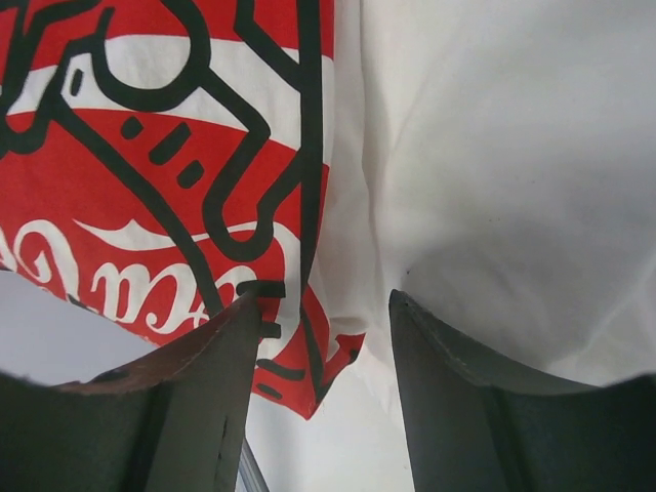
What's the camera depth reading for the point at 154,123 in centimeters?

Approximately 13.9 cm.

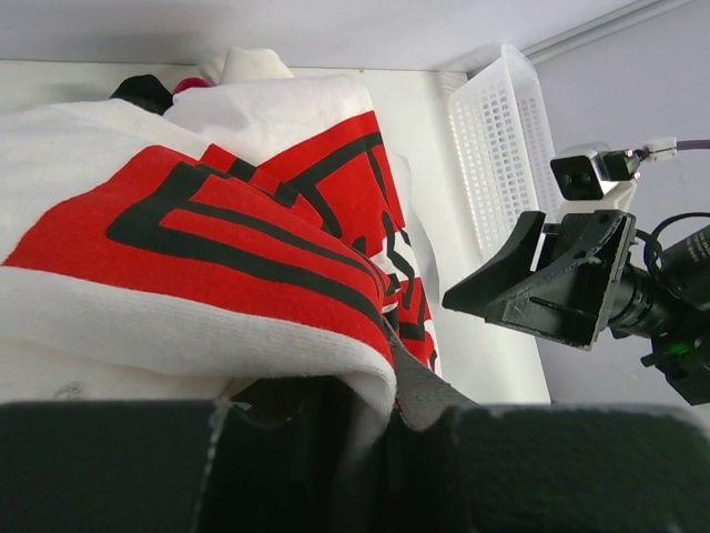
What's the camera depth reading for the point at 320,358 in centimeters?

Approximately 8.3 cm.

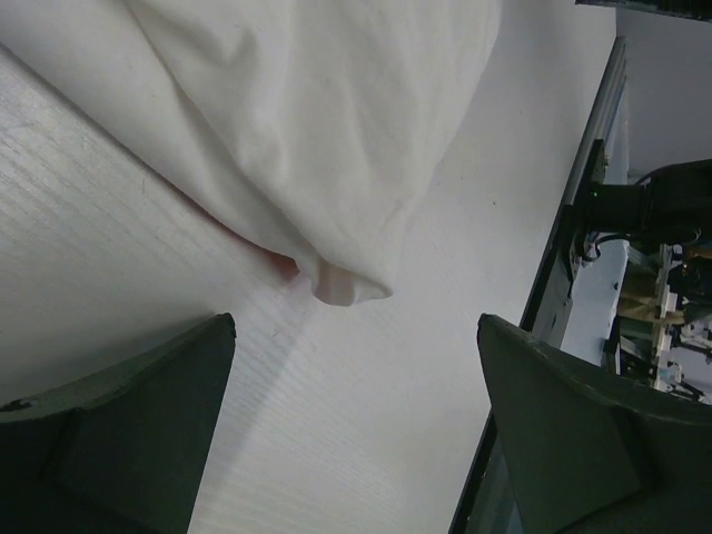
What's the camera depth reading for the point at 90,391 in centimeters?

Approximately 8.2 cm.

